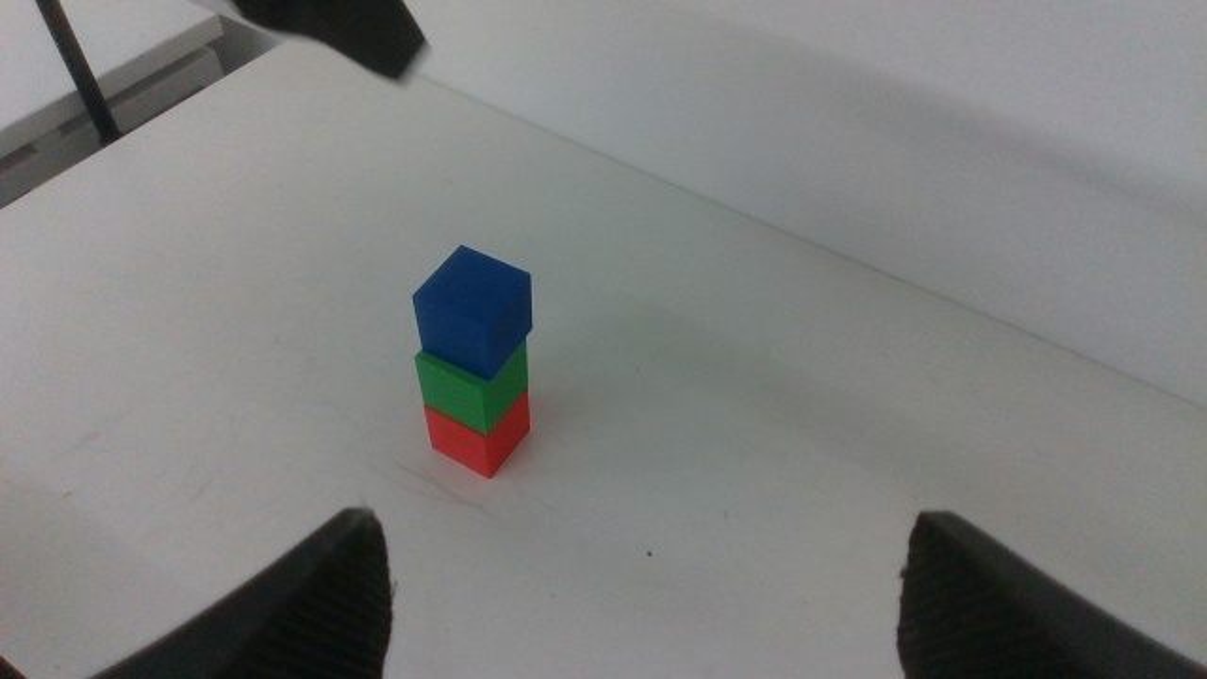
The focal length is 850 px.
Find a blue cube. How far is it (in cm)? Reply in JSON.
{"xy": [472, 300], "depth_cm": 47.6}
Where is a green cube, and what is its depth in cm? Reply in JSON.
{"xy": [466, 397], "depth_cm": 52.2}
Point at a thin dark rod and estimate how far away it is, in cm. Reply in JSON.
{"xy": [102, 114], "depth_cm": 79.4}
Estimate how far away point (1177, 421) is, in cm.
64.5
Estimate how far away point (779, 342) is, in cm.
67.7
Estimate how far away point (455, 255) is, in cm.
49.7
